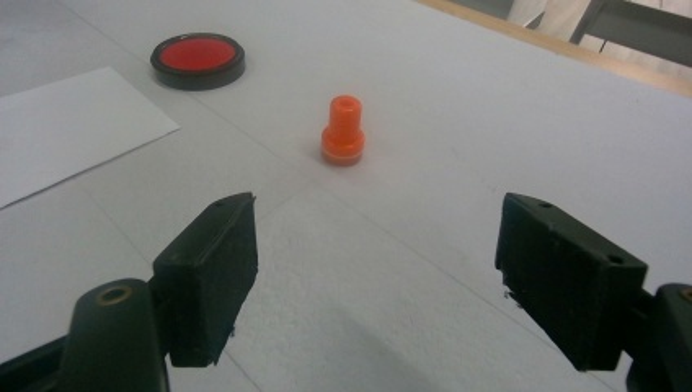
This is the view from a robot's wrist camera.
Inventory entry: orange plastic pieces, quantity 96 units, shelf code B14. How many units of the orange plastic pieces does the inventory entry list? 96 units
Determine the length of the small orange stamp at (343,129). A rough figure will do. 40mm.
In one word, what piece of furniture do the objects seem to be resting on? Table
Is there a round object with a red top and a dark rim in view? Yes, near the top left.
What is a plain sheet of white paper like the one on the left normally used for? It is normally used for writing, drawing or printing on.
